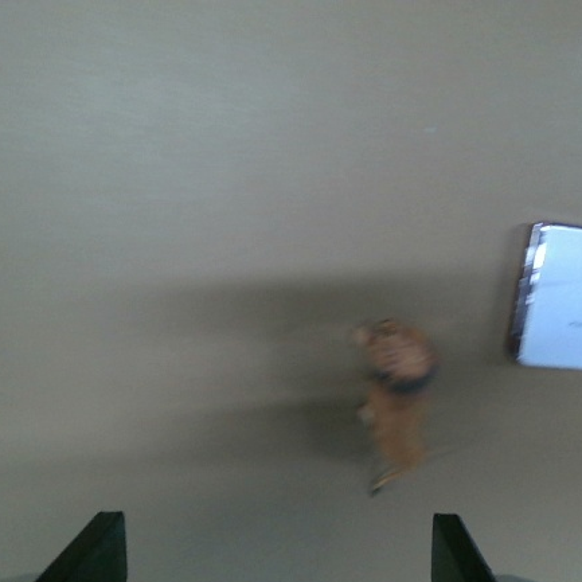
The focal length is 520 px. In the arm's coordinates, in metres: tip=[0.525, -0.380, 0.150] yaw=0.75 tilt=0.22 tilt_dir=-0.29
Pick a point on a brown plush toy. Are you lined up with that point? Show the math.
Brown plush toy: at (403, 359)
Spot straight below the gripper: (267, 361)
Error right in the picture ~ 0.082 m
Error up in the picture ~ -0.001 m
Picture right, in the arm's axes = (cos(yaw), sin(yaw)) = (cos(0.75), sin(0.75)) = (0.732, 0.682)
Picture up, in the arm's axes = (-sin(yaw), cos(yaw)) = (-0.682, 0.732)
Move = error right * picture right + error up * picture up = 0.082 * (0.732, 0.682) + (-0.001) * (-0.682, 0.732) = (0.061, 0.055) m
New position = tip + move = (0.525, -0.380) + (0.061, 0.055) = (0.586, -0.325) m
Length of the move = sqrt(0.061**2 + 0.055**2) = 0.082 m
Lined up (within 0.02 m)? 0.082 >= 0.02, so no
